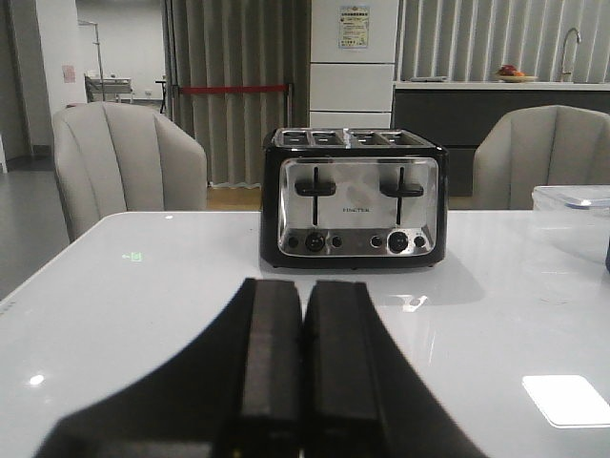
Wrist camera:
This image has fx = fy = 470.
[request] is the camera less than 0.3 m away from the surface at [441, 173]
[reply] no
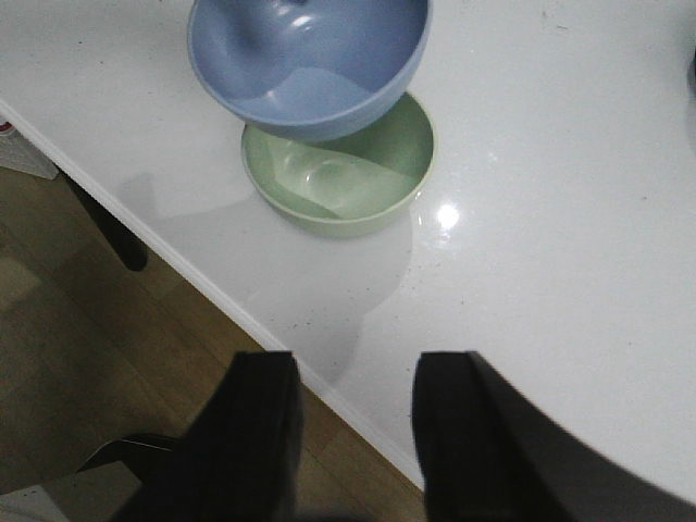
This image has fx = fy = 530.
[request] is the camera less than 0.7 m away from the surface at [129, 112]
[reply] yes
